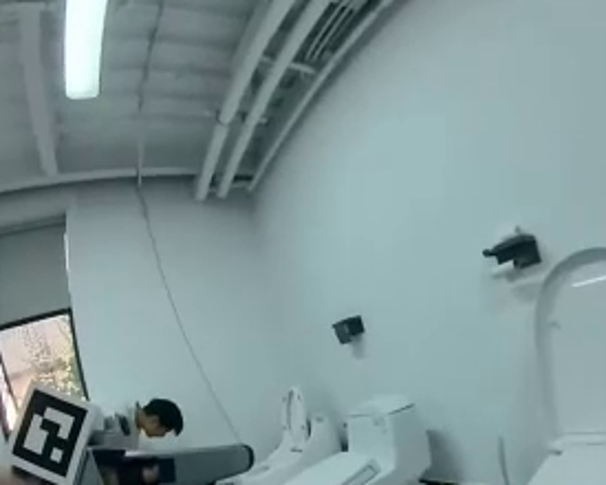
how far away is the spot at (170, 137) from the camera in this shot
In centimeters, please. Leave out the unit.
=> 280.9
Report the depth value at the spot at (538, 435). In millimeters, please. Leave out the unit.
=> 855
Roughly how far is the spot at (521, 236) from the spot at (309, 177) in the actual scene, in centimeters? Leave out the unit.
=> 158.6
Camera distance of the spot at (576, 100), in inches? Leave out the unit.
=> 32.8
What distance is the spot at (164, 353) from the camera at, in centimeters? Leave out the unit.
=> 245.3
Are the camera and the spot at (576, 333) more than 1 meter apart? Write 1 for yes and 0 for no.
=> 0
